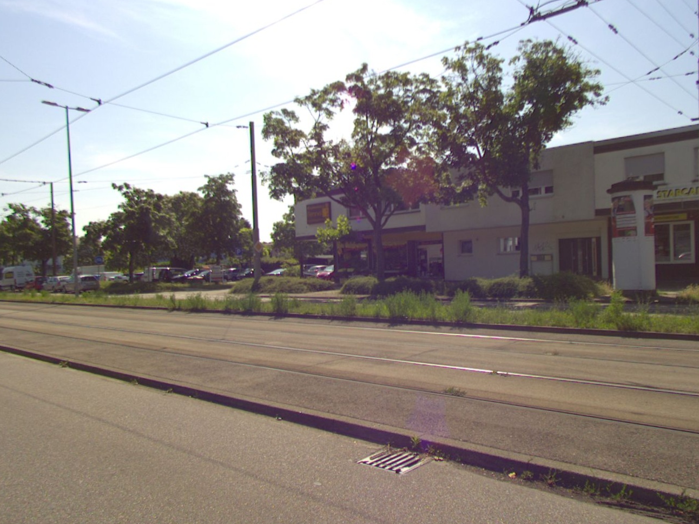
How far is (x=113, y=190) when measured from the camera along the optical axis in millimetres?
47604

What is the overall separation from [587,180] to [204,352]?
2282 centimetres

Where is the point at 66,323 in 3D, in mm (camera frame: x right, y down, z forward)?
(-9284, 1978, 17837)

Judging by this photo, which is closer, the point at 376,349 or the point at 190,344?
the point at 376,349

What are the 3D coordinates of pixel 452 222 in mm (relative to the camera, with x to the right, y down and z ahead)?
(6134, -2263, 32017)

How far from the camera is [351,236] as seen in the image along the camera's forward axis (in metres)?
34.9

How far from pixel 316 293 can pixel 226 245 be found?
2009 cm

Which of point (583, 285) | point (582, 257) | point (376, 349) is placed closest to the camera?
point (376, 349)

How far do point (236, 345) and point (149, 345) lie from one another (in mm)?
2140

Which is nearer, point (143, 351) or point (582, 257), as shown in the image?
point (143, 351)

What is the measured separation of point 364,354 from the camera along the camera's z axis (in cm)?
911

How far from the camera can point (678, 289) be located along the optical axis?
21220 millimetres

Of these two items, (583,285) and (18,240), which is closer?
(583,285)

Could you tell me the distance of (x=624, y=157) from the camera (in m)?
25.7

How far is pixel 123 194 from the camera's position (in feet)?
158

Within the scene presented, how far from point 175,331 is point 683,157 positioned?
22.8 meters

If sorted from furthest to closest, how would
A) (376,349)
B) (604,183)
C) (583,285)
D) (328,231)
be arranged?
1. (328,231)
2. (604,183)
3. (583,285)
4. (376,349)

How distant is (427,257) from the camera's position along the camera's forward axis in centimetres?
3606

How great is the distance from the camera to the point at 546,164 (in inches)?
1107

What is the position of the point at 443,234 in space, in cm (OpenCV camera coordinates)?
(609, -167, 3461)

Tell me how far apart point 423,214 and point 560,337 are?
77.9 feet

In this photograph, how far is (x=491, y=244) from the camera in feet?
107

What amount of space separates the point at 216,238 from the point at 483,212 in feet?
89.6
